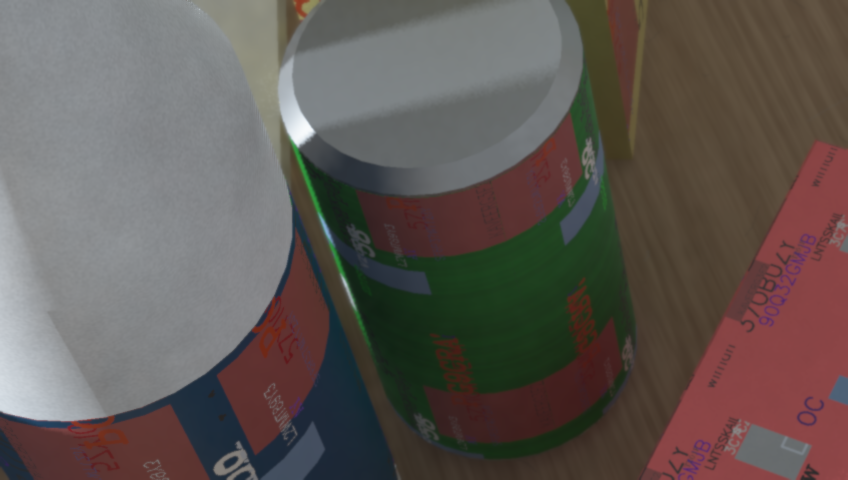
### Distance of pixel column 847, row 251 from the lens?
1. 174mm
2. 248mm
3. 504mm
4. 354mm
3.

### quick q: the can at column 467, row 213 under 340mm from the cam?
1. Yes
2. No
2.

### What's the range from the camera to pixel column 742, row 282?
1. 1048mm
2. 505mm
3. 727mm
2.

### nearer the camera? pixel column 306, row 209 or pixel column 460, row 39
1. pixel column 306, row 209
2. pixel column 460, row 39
2.

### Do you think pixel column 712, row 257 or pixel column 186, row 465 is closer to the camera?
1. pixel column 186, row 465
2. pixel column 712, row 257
1.

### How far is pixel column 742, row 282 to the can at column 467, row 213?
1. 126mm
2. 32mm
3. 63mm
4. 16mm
3.

